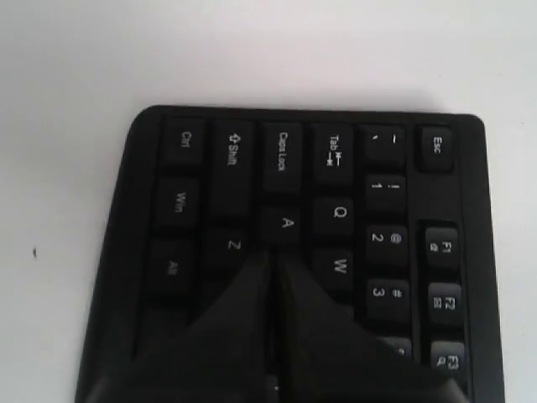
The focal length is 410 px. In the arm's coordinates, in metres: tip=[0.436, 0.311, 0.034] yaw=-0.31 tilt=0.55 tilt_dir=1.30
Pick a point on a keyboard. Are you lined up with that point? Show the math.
Keyboard: at (377, 195)
Going straight down, the gripper lands at: (272, 291)
Offset right in the picture ≈ 0.037 m
Offset up in the picture ≈ 0.036 m
Picture right, in the arm's axes = (cos(yaw), sin(yaw)) = (cos(-0.31), sin(-0.31)) = (0.952, -0.305)
Picture up, in the arm's axes = (-sin(yaw), cos(yaw)) = (0.305, 0.952)
Move = offset right · picture right + offset up · picture up = 0.037 · (0.952, -0.305) + 0.036 · (0.305, 0.952) = (0.046, 0.023) m
Target = tip + move = (0.436, 0.311) + (0.046, 0.023) = (0.482, 0.334) m
Distance to move = √(0.046² + 0.023²) = 0.051 m
Lined up (within 0.02 m)? 0.051 ≥ 0.02, so no
